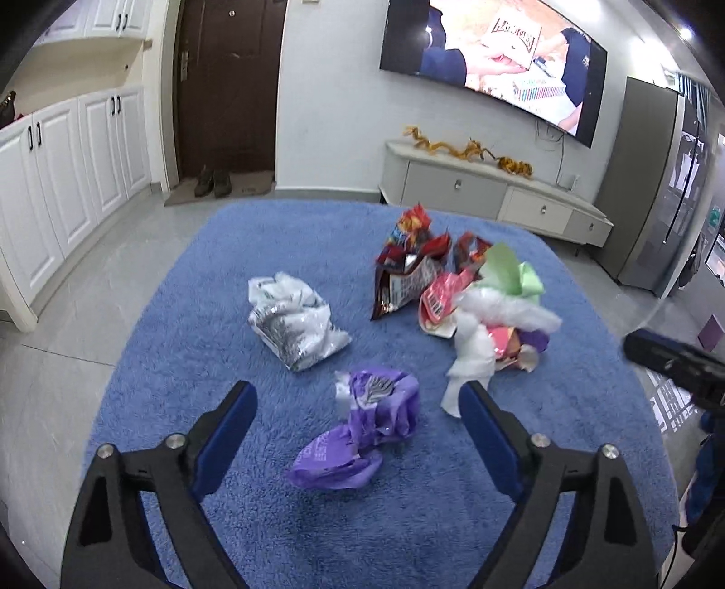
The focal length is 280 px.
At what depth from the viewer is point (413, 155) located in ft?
3.759

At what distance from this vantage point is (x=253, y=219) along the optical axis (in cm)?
36.7

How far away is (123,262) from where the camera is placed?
986 millimetres

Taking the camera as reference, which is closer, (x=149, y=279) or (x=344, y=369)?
(x=344, y=369)

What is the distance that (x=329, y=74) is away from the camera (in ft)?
3.414

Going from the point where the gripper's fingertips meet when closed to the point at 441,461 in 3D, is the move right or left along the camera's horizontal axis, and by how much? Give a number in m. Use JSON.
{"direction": "right", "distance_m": 0.055}

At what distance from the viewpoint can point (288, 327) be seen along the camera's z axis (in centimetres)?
19.2

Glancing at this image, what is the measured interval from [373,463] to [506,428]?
0.097 meters

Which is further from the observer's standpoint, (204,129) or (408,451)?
(204,129)

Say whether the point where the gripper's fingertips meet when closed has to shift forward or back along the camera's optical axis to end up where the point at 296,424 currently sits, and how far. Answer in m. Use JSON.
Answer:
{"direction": "forward", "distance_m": 0.040}

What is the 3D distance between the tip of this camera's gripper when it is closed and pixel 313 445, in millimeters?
50

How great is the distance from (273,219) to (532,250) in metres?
0.420

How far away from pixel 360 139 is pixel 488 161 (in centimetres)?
74.8

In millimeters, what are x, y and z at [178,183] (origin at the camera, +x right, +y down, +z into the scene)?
(-1446, -975, 1740)

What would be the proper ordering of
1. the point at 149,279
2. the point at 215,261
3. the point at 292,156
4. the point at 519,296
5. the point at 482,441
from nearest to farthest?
the point at 482,441 → the point at 519,296 → the point at 215,261 → the point at 149,279 → the point at 292,156

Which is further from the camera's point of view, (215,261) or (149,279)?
(149,279)

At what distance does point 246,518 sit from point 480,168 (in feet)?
5.139

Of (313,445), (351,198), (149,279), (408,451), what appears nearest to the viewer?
(313,445)

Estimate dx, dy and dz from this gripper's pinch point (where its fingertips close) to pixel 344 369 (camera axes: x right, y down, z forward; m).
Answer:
(-0.010, 0.014, 0.077)

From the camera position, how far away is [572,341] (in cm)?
25.4

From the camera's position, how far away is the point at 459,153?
4.194ft

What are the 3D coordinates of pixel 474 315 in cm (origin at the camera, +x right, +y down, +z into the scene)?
(9.0, 0.8, 20.2)

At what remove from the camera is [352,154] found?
1371 mm

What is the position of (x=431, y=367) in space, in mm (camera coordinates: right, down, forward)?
(59, 51, 217)

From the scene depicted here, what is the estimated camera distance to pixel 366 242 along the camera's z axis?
34.4 centimetres

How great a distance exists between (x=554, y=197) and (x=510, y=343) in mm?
1681

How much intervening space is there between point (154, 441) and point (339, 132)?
4.997 feet
